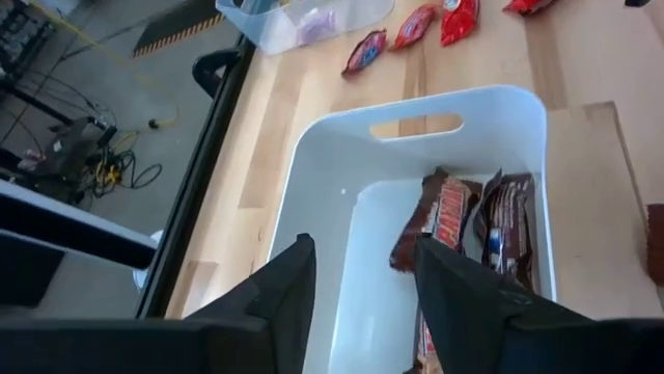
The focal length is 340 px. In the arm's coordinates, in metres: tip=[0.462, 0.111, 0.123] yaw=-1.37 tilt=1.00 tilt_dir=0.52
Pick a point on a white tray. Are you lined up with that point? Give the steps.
White tray: pixel (415, 104)
Going straight down, the gripper lands at: (444, 323)
Gap right in the image: about 0.018 m (as if seen from straight overhead; perspective puts the point's pixel left of the landing spot)
Gap up in the image: about 0.098 m
Image right, in the arm's axes = (cos(yaw), sin(yaw)) = (cos(-1.37), sin(-1.37)) = (0.199, -0.980)
Image up, in the arm's axes = (-sin(yaw), cos(yaw)) = (0.980, 0.199)
Move = gap right * image right + gap up * image up = 0.018 * (0.199, -0.980) + 0.098 * (0.980, 0.199) = (0.100, 0.002) m
Goal = tip + move = (0.462, 0.111) + (0.100, 0.002) = (0.562, 0.113) m
Distance to move = sqrt(0.100^2 + 0.002^2) = 0.100 m
Lined up (within 0.02 m)? 0.100 >= 0.02, so no
